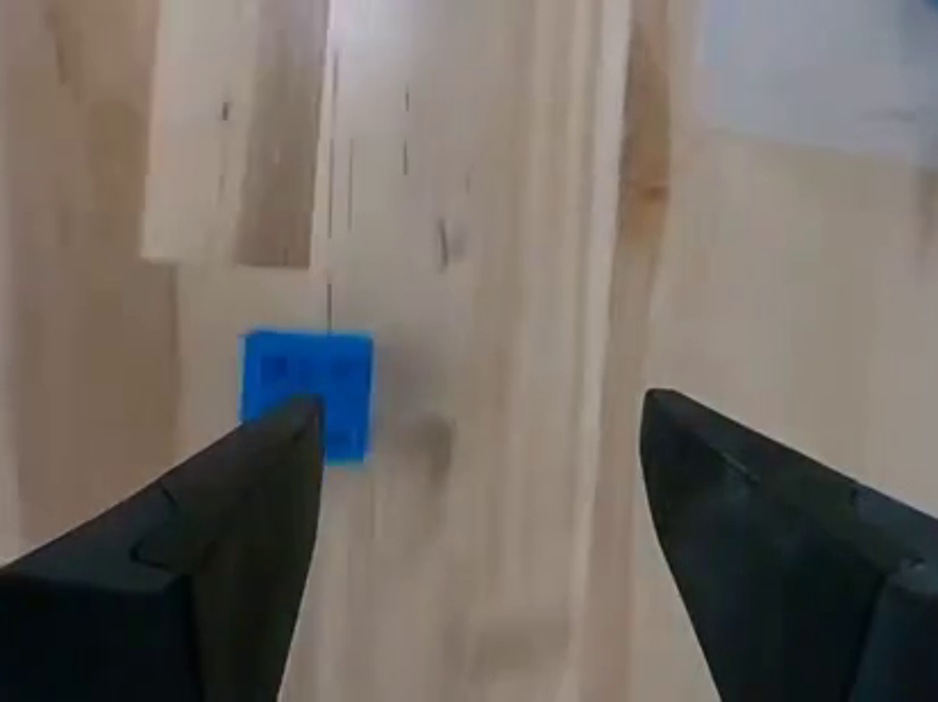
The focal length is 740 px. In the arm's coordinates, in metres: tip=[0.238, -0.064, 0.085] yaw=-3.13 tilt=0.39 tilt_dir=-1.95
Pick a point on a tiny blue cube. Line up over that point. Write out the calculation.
Tiny blue cube: pixel (298, 362)
Spot straight below the gripper: (405, 373)
Offset right in the image ~ -0.030 m
Offset up in the image ~ 0.004 m
Image right, in the arm's axes = (cos(yaw), sin(yaw)) = (cos(-3.13), sin(-3.13)) = (-1.000, -0.012)
Image up, in the arm's axes = (-sin(yaw), cos(yaw)) = (0.012, -1.000)
Move = offset right * image right + offset up * image up = -0.030 * (-1.000, -0.012) + 0.004 * (0.012, -1.000) = (0.030, -0.004) m
Goal = tip + move = (0.238, -0.064) + (0.030, -0.004) = (0.268, -0.068) m
Distance to move = sqrt(0.030**2 + (-0.004)**2) = 0.030 m
Lined up already (within 0.02 m)? 0.030 >= 0.02, so no
